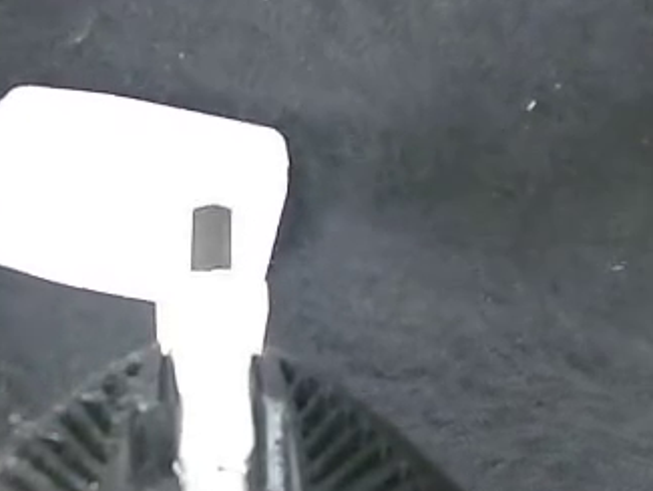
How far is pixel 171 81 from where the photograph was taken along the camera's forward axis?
6.03 inches

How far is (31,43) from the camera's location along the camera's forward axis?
0.149 metres

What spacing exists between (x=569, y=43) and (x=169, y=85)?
0.217 ft

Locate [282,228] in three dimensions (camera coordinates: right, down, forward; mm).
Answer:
(-8, -3, 168)

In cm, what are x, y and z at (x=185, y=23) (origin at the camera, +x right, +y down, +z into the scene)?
(-2.3, -3.6, 14.8)

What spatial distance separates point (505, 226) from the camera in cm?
16.8

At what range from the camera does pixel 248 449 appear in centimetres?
12.6

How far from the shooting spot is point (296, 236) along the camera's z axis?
16.8 cm

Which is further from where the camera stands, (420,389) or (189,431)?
(420,389)

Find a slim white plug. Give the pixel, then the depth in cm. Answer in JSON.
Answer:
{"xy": [218, 447], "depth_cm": 12.4}

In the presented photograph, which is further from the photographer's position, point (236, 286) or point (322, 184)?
point (322, 184)

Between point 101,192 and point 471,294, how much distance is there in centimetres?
7.3

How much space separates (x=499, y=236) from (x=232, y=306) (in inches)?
2.45

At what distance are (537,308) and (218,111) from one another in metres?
0.071

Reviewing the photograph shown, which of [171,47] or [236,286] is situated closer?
[236,286]

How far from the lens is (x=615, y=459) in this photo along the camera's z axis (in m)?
0.195

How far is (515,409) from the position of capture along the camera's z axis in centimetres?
18.9

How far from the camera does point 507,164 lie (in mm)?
162
